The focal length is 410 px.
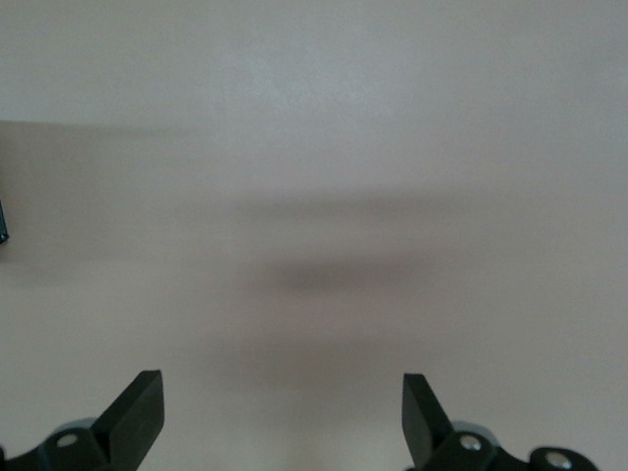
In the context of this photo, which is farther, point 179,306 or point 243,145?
point 179,306

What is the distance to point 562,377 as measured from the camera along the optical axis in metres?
0.572

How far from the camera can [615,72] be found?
48.5cm

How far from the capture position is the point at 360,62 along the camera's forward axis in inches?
19.24

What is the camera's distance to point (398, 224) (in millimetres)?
530

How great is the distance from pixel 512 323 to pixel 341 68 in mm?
407

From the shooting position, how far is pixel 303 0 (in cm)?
47.5

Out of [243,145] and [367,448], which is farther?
[367,448]

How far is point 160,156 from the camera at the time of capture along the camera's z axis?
0.517 m

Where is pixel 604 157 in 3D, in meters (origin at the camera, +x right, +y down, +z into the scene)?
(0.364, -0.097, 0.507)

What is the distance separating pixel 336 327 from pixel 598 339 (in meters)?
0.364

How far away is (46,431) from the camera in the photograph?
0.605 meters

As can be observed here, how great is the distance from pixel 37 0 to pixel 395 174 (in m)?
0.477

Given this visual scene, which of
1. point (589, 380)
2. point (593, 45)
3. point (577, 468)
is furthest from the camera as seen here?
point (589, 380)

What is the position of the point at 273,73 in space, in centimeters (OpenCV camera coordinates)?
(-4.9, -19.6, 49.3)

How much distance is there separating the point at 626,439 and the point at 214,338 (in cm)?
61.4

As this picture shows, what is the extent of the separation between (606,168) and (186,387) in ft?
2.083

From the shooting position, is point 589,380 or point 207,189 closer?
point 207,189

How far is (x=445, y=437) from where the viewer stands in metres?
0.112

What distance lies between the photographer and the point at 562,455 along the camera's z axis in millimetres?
96

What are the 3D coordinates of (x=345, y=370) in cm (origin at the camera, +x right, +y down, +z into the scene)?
(4.5, 19.0, 57.6)

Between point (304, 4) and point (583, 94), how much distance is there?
353 millimetres

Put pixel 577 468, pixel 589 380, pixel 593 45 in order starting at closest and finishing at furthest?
pixel 577 468 < pixel 593 45 < pixel 589 380
